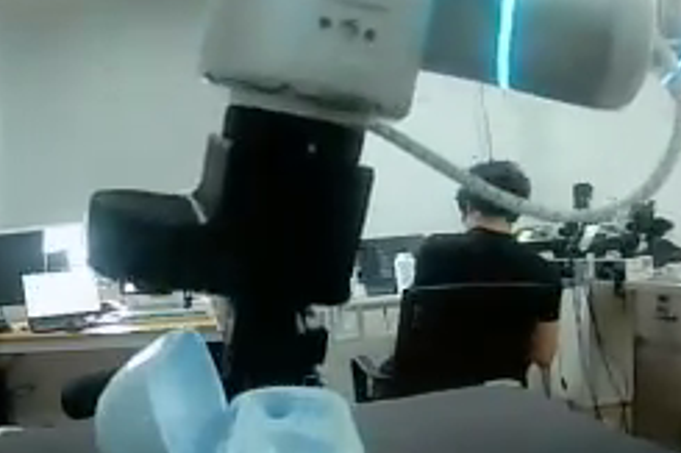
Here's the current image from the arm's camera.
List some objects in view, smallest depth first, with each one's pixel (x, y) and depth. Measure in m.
- black office chair: [448, 337], 1.462 m
- black computer monitor: [376, 254], 2.320 m

